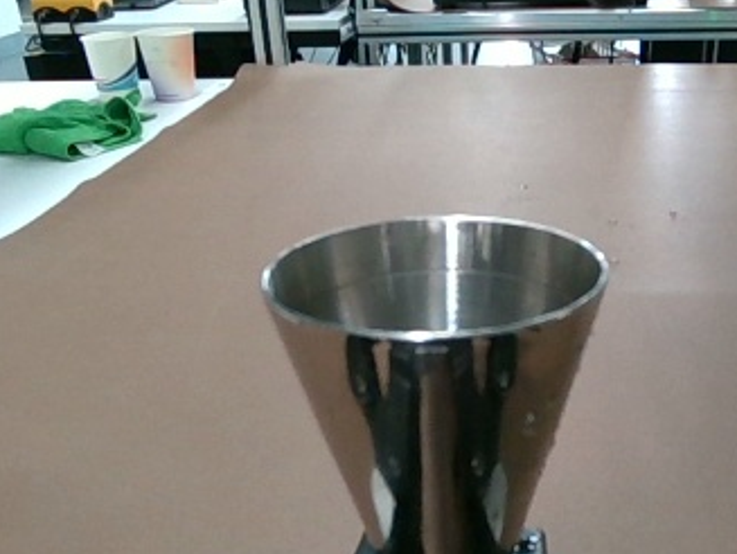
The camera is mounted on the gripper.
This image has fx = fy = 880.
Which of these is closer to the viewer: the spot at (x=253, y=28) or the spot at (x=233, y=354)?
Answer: spot at (x=233, y=354)
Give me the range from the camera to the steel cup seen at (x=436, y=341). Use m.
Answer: 0.11
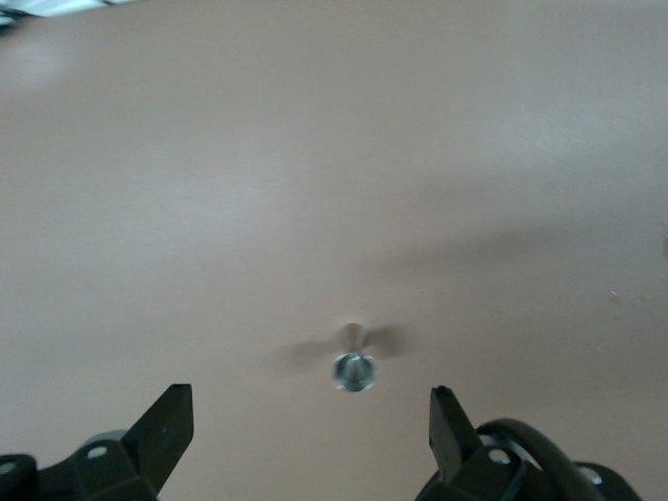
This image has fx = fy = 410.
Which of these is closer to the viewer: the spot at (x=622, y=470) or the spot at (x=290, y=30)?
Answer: spot at (x=290, y=30)
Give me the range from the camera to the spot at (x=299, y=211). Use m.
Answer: 0.54
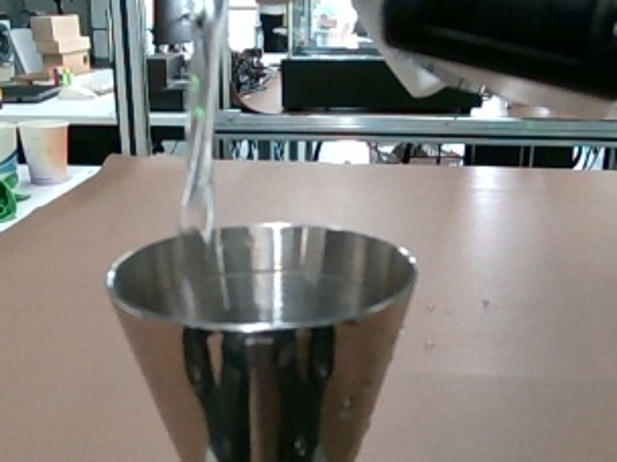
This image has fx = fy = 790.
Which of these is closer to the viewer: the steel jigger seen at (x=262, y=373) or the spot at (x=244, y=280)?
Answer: steel jigger seen at (x=262, y=373)
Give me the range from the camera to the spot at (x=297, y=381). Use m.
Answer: 0.11
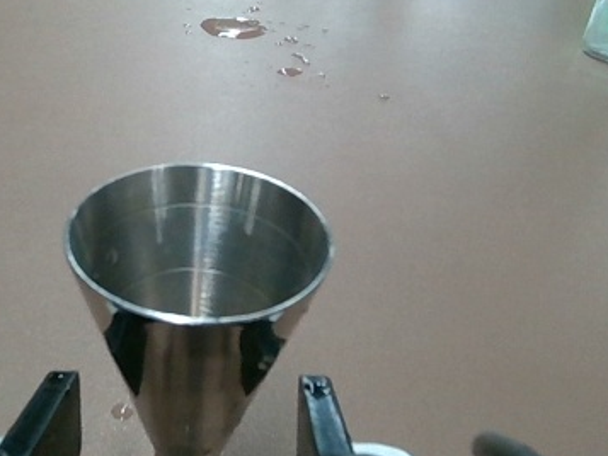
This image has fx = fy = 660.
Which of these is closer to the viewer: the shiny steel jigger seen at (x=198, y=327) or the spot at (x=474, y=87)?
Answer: shiny steel jigger seen at (x=198, y=327)
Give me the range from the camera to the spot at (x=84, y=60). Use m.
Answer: 0.48
